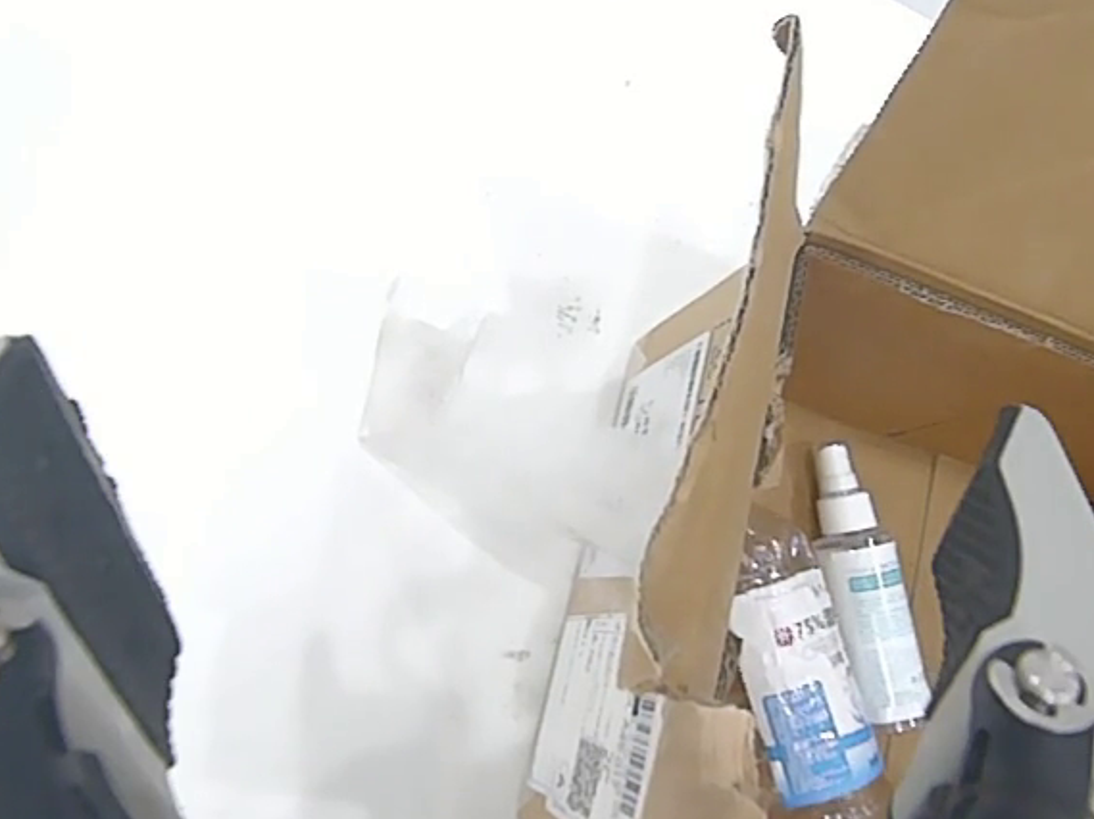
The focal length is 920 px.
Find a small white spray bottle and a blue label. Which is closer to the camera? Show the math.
Small white spray bottle: at (864, 600), depth: about 43.0 cm
Blue label: at (802, 700), depth: about 38.3 cm
Compare the depths: 38.3 < 43.0
Closer: blue label
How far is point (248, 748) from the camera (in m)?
0.384
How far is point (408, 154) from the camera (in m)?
0.459
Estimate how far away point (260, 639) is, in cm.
39.4
